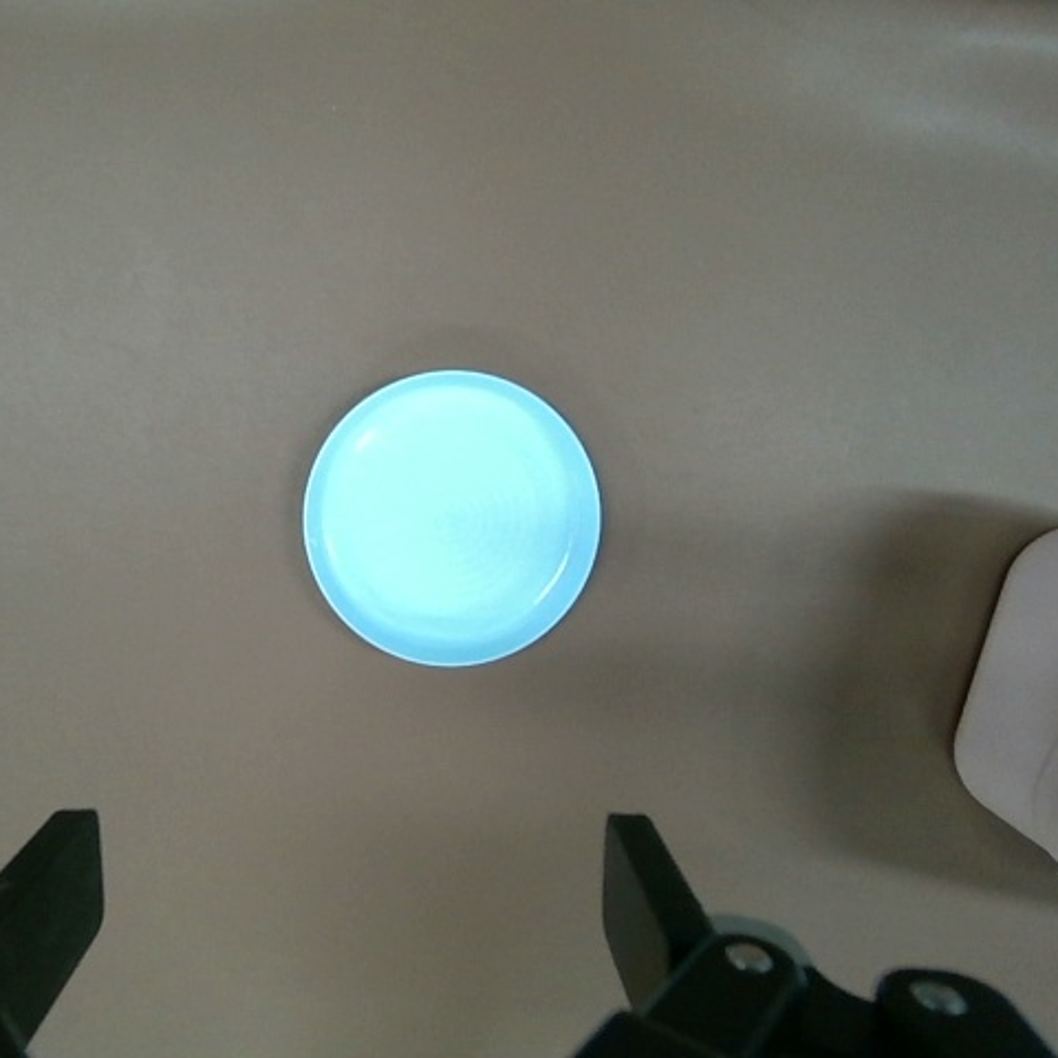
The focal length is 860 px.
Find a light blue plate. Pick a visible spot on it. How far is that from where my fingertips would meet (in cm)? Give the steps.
Where the fingertips would meet: pixel (352, 861), depth ≈ 16.4 cm
Light blue plate: pixel (455, 514), depth ≈ 54.8 cm
Forward = object depth - fingertip depth = 54.8 - 16.4 = 38.4 cm
Right of the fingertips ≈ 4.2 cm
Down from the fingertips ≈ -7.7 cm
Straight-line distance = sqrt(forward^2 + right^2 + down^2) = sqrt(38.4^2 + 4.2^2 + (-7.7)^2) = 39.4 cm
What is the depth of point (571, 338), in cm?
54.2
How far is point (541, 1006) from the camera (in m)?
0.592
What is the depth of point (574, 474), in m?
0.540
